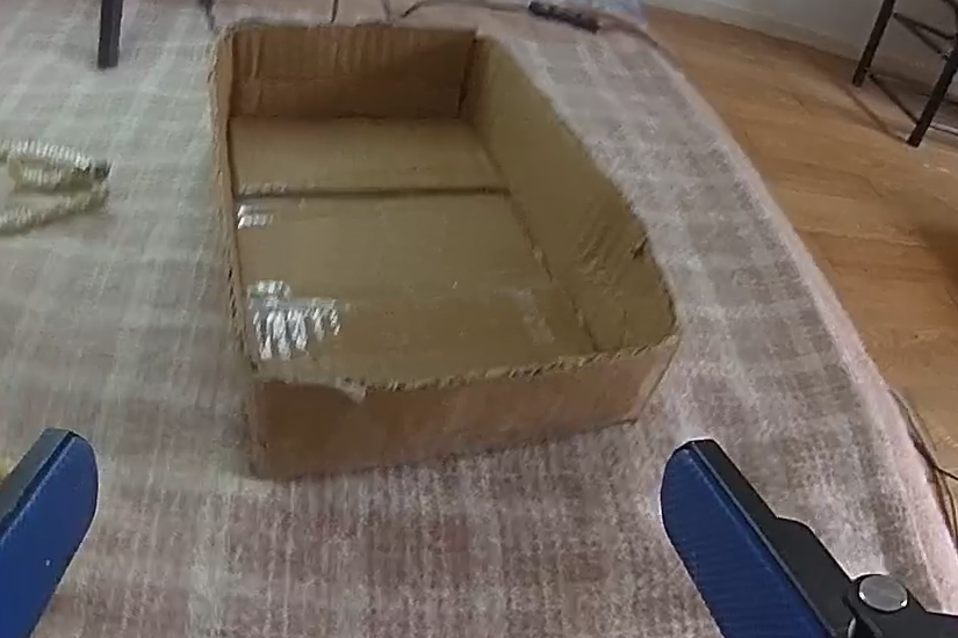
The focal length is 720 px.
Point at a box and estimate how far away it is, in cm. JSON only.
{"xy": [443, 281], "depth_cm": 34.4}
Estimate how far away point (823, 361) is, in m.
0.325
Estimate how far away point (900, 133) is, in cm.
146.5
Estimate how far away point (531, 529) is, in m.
0.247
